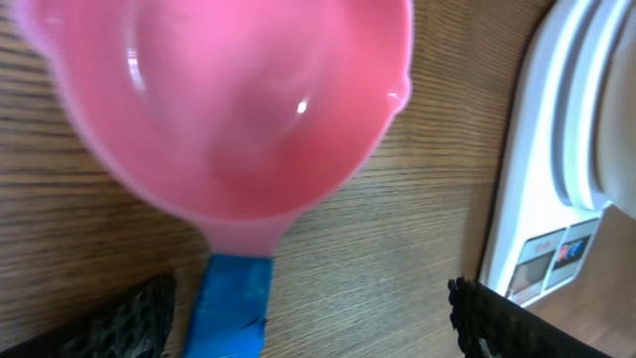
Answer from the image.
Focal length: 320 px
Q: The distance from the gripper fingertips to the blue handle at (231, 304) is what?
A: 2.5 centimetres.
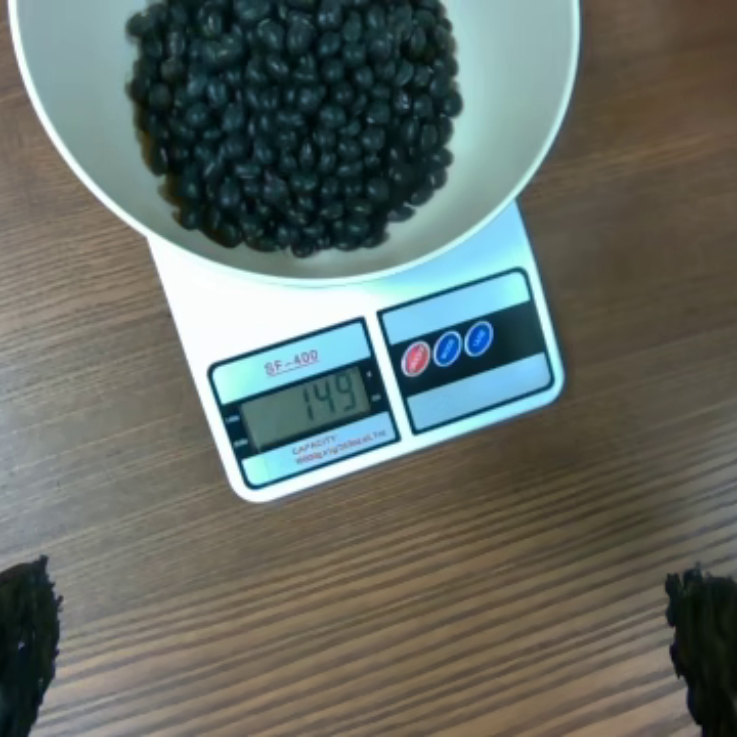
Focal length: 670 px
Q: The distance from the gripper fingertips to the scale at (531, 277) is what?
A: 21.7 centimetres.
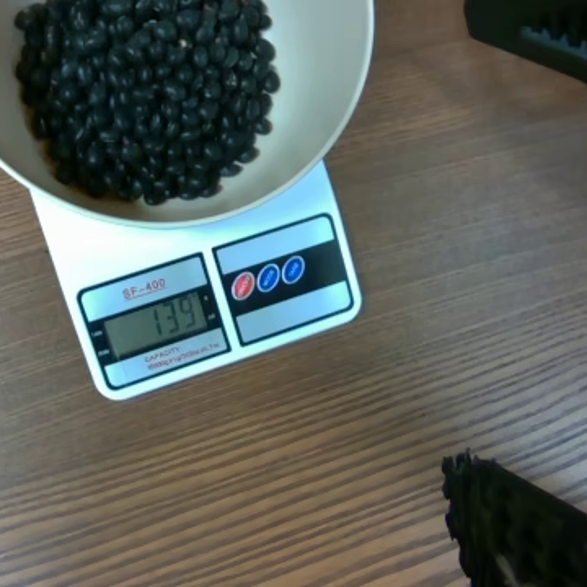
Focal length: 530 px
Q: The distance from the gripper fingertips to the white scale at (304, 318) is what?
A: 20.3 centimetres.
